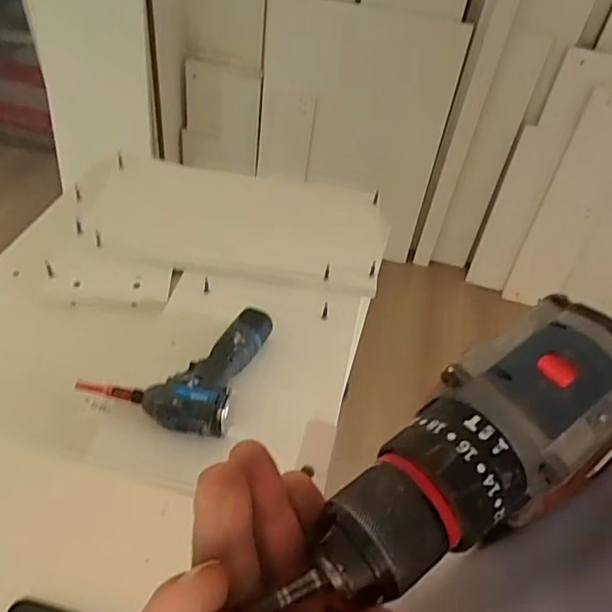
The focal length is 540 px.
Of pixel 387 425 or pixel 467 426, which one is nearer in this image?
pixel 467 426

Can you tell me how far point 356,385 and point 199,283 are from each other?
1.41 meters

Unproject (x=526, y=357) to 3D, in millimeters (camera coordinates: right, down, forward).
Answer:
(87, 20, 212)

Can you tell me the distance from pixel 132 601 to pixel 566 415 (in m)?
0.33

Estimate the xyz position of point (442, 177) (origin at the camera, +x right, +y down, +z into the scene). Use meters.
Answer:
(0.421, -0.397, 1.660)

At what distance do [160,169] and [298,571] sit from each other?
110.6cm

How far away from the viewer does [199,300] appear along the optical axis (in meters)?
0.84

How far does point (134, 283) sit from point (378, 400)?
5.041 feet

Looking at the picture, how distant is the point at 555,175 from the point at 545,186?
0.237 feet

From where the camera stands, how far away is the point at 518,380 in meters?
0.20

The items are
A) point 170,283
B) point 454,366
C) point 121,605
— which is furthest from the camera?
point 170,283

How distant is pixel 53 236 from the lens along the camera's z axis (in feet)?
2.89

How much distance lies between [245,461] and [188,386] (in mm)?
496

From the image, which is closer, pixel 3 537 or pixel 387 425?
pixel 3 537

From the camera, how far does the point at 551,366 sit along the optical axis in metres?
0.21

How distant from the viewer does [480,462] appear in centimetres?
19.0

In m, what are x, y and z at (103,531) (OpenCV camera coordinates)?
(-0.154, 0.171, 0.407)

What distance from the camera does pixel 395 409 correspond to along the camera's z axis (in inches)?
88.06

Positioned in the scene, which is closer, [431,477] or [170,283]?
[431,477]

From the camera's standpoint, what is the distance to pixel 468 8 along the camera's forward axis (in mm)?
1285

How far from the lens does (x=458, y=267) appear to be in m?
2.08

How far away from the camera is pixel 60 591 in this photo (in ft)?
1.25

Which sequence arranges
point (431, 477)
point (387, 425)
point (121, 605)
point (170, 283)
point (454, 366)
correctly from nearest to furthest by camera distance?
point (431, 477), point (454, 366), point (121, 605), point (170, 283), point (387, 425)
